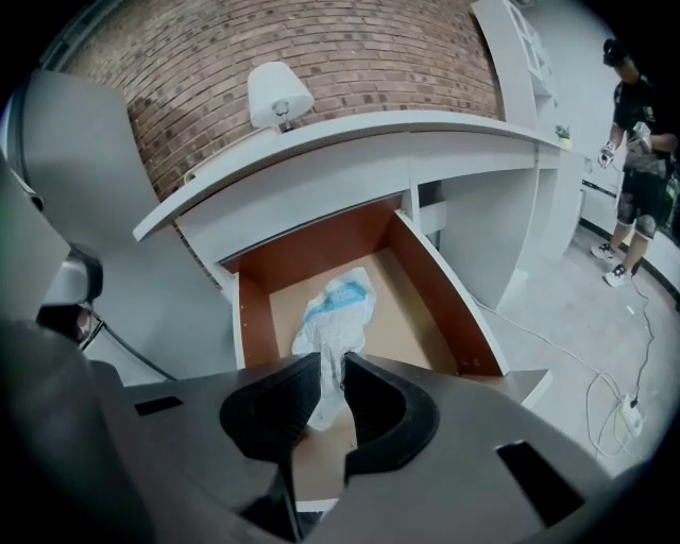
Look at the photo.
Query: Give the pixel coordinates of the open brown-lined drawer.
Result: (x=425, y=277)
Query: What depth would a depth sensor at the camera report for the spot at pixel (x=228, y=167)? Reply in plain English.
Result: Somewhere near 10 centimetres.
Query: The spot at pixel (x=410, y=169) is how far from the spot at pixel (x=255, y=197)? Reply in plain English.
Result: Close to 20 centimetres.
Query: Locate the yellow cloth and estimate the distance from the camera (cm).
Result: There isn't a yellow cloth in this view.
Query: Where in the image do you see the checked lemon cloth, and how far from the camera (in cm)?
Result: This photo doesn't show any checked lemon cloth.
